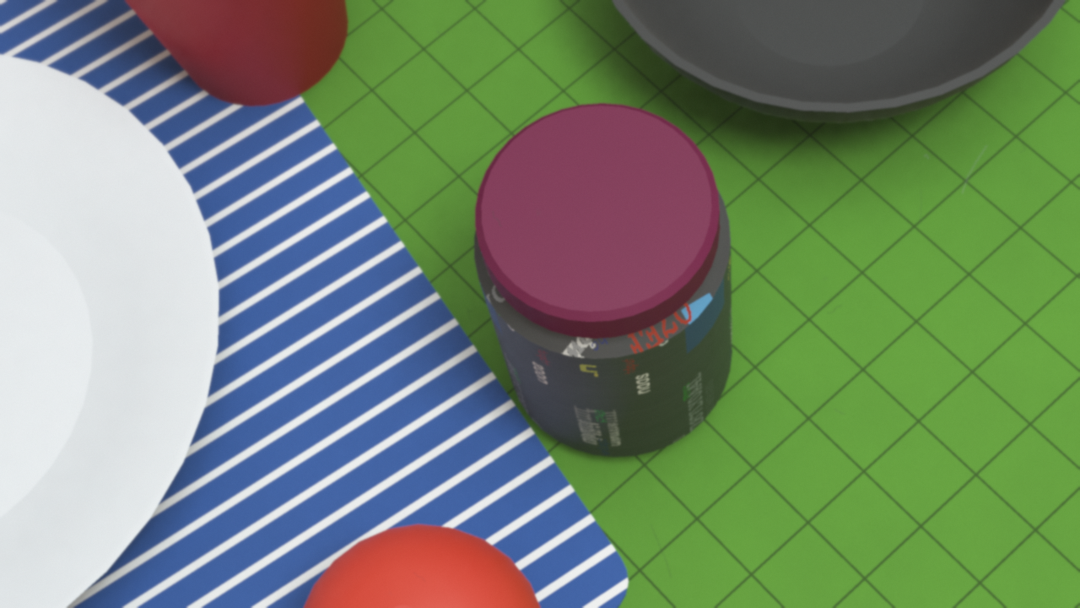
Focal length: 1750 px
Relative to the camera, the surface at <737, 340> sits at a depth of 0.554 metres.
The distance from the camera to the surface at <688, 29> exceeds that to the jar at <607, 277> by 0.135 metres.
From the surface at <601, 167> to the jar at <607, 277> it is 0.032 metres.
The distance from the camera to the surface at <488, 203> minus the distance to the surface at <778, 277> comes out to -0.097 metres.
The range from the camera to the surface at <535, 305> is 0.452 metres.
